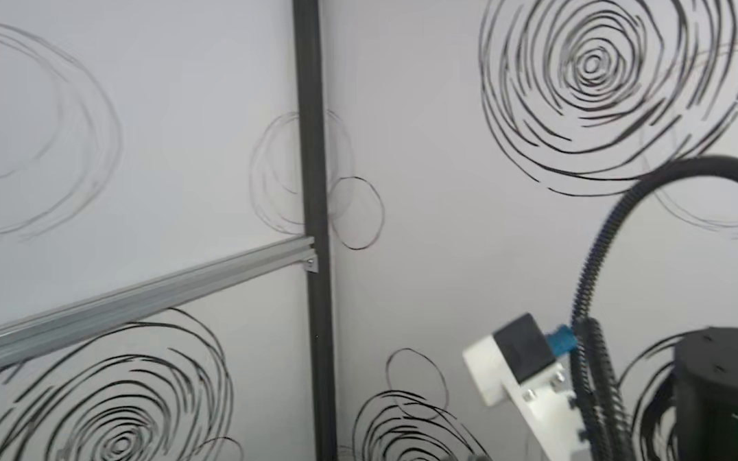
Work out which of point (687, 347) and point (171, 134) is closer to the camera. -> Point (687, 347)
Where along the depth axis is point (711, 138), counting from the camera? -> About 421 mm
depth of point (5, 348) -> About 525 mm
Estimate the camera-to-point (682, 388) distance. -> About 179 mm
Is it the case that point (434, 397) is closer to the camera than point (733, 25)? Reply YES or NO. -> NO
